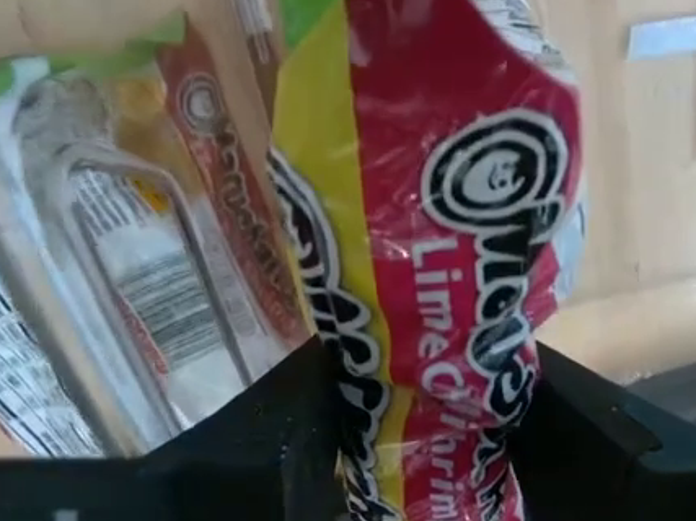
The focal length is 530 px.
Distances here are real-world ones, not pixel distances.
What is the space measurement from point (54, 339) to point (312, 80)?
0.121 metres

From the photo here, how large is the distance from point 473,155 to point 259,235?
3.75 inches

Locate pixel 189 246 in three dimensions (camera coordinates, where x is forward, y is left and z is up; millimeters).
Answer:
(138, 41, 4)

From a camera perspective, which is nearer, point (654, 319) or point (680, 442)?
point (680, 442)

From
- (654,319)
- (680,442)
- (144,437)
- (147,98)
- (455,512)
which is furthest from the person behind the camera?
(654,319)

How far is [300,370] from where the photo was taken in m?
0.082

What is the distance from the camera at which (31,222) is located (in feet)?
0.440

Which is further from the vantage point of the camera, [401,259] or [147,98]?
[147,98]

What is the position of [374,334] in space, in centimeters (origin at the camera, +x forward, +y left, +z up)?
(7.4, -0.4, -1.0)

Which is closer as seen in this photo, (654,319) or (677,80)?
(677,80)

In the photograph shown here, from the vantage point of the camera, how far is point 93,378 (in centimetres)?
15.0

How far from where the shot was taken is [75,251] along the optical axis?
0.136 metres

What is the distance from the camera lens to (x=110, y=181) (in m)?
0.131

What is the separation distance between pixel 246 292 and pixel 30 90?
0.072 meters

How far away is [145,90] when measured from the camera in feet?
0.447

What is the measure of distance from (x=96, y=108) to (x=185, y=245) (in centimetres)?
4.0

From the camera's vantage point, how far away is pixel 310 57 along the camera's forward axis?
0.061 metres

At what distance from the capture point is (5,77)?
13.1cm

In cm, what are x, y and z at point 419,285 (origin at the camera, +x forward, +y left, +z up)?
(6.9, -1.0, -0.3)

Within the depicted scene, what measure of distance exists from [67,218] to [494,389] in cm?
11.1

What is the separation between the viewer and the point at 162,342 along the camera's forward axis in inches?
5.66

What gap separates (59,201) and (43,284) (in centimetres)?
2.4

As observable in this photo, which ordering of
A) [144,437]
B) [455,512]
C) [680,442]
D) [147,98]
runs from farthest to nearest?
[144,437]
[147,98]
[455,512]
[680,442]
